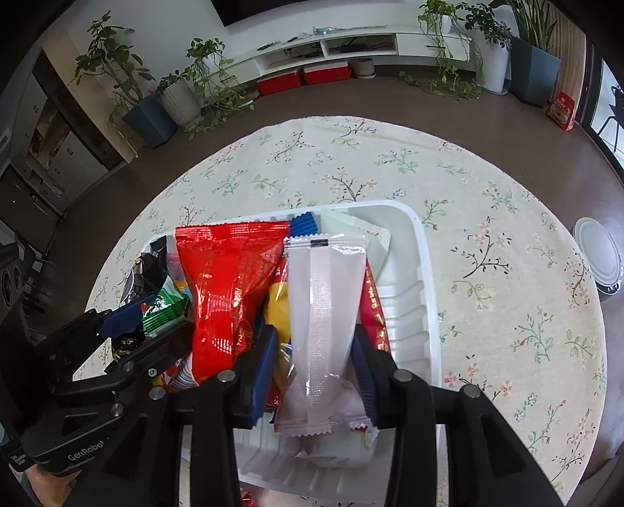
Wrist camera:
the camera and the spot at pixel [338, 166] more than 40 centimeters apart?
nope
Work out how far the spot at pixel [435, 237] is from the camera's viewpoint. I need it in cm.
17 centimeters
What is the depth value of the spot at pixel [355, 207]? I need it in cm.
17 centimeters
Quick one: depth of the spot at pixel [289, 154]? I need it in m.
0.26 meters
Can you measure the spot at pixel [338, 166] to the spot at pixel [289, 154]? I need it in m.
0.07 meters
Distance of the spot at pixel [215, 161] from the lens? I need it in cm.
32 centimeters
